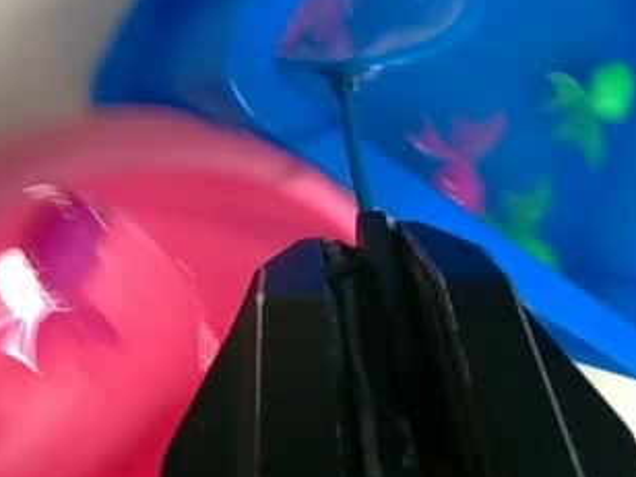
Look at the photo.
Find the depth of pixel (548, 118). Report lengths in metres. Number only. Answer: 0.251
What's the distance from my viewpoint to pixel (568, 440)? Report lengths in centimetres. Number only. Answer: 6.2
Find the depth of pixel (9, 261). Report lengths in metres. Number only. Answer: 0.168
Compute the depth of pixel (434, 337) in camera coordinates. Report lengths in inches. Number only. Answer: 2.7
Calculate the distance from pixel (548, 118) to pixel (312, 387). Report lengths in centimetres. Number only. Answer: 20.6
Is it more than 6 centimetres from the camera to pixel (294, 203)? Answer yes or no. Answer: yes
